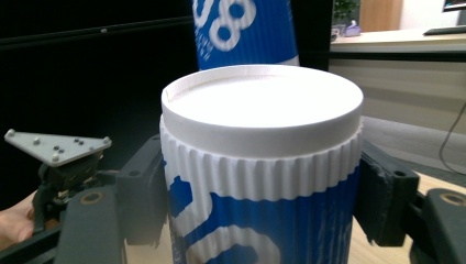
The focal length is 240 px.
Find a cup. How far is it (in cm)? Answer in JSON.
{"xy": [262, 165], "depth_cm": 5.5}
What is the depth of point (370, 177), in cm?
7.5
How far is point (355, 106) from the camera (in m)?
0.062
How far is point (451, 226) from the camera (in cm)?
5.5
